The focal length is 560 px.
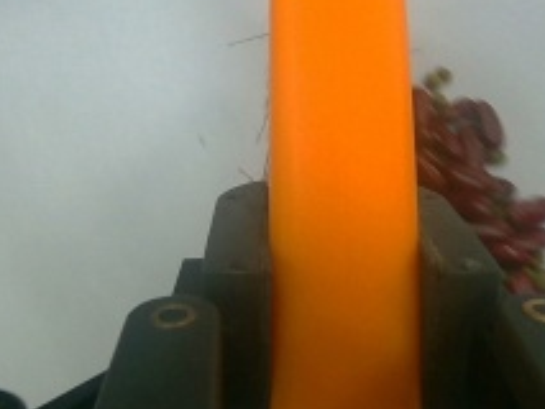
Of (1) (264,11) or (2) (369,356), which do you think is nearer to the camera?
(2) (369,356)

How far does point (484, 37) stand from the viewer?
18.0 centimetres

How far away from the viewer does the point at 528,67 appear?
6.89 inches

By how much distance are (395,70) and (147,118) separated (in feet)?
0.416

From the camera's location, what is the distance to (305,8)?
87 mm

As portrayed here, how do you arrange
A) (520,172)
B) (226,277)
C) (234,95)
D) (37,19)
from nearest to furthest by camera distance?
(226,277)
(520,172)
(234,95)
(37,19)

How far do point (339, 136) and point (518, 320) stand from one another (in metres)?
0.036

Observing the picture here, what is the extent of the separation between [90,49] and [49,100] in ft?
0.078

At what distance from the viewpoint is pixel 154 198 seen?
0.615 ft

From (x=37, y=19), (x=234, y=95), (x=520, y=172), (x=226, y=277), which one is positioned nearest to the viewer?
(x=226, y=277)

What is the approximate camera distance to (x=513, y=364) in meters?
0.065

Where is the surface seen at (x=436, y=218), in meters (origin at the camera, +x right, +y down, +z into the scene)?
(0.027, 0.002, 0.092)

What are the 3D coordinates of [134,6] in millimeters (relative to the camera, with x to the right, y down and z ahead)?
(-50, -72, 208)

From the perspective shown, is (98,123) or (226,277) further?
(98,123)

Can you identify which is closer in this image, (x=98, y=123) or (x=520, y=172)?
(x=520, y=172)

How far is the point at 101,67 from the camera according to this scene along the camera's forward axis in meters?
0.205

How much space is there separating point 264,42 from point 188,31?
0.029 metres

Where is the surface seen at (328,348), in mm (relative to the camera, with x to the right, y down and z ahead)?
(8, 21, 78)

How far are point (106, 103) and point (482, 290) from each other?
0.160 m

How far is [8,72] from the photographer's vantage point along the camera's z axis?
212 mm

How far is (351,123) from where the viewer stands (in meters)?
0.084

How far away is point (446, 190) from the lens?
163 millimetres

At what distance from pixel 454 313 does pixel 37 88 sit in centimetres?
18.2
